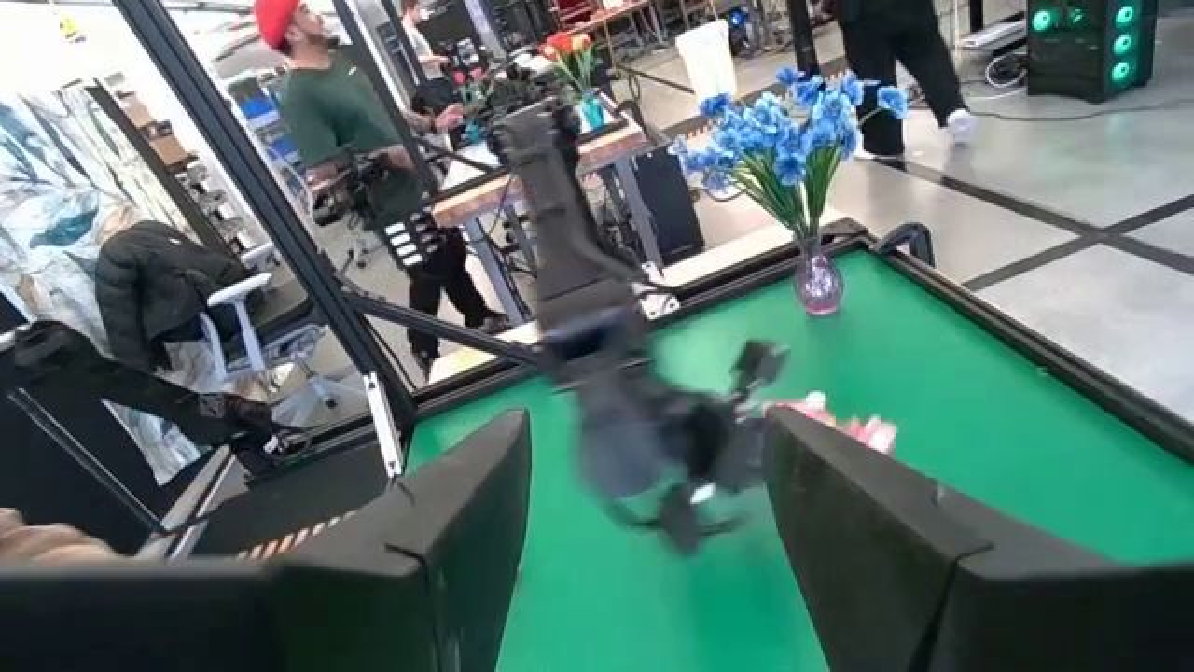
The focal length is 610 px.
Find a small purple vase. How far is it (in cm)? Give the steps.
Pixel: (818, 282)
Edges: (801, 248), (832, 312)
Size in the image = √((832 - 801)² + (312 - 248)²) = 71 px
Actual size ≈ 9.2 cm
Depth = focal length × actual size / size in the image = 610 × 9.2 / 71 = 79.0 cm
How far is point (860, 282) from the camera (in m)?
0.81
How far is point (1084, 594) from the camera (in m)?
0.05
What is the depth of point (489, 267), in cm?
220.7
